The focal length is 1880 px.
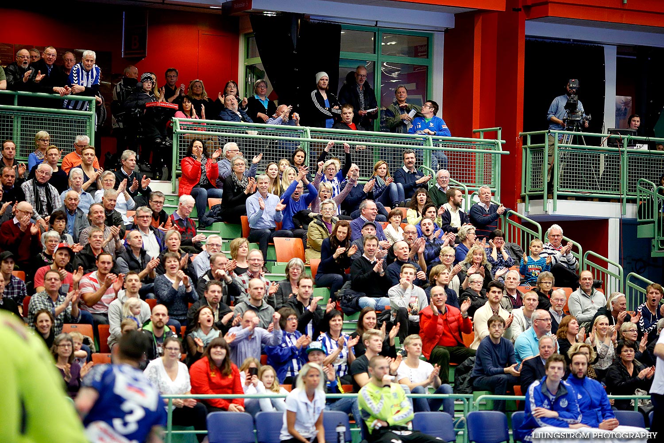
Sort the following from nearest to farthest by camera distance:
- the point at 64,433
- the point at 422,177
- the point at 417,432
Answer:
the point at 64,433, the point at 417,432, the point at 422,177

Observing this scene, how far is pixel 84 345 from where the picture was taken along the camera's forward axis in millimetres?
16187

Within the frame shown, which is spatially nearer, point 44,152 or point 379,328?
point 379,328

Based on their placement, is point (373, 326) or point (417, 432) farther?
point (373, 326)

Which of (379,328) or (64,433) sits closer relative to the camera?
(64,433)

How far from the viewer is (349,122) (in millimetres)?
28562

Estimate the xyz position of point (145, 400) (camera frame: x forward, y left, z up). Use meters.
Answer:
(7.45, 0.74, -0.71)

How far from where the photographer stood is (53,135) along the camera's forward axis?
23.7 m

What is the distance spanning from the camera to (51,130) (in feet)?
77.7

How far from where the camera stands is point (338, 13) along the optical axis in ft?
103

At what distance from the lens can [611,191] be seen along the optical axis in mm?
29594

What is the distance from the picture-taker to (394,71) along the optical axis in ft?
108

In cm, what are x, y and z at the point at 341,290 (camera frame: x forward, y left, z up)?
(2030, -10, -74)

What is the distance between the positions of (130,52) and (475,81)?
19.4 feet

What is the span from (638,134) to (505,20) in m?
4.63

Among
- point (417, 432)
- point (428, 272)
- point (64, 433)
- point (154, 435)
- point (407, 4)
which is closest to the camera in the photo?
point (64, 433)

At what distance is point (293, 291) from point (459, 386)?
1.98 m

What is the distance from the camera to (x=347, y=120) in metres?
28.5

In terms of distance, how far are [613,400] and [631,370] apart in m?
1.03

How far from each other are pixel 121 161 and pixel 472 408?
295 inches

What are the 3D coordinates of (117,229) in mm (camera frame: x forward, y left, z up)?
(19547, 2237, -85)

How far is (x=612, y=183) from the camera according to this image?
29.7 metres

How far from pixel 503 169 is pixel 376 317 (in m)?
12.6
